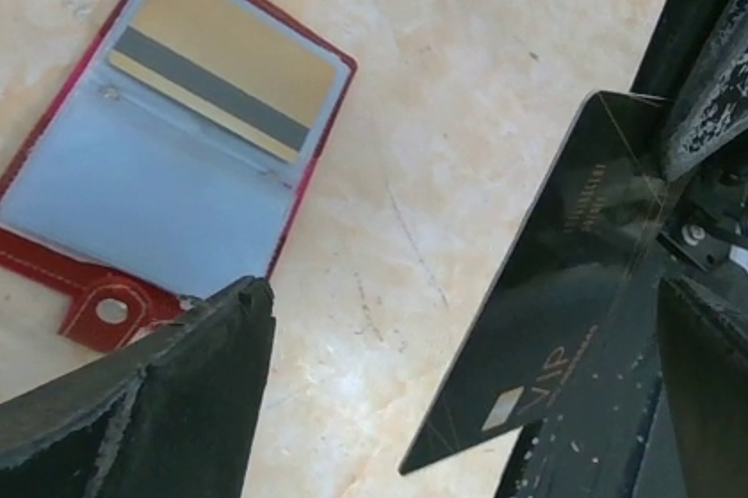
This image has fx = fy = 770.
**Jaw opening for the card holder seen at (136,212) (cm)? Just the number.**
10.3

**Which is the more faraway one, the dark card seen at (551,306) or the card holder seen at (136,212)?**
card holder

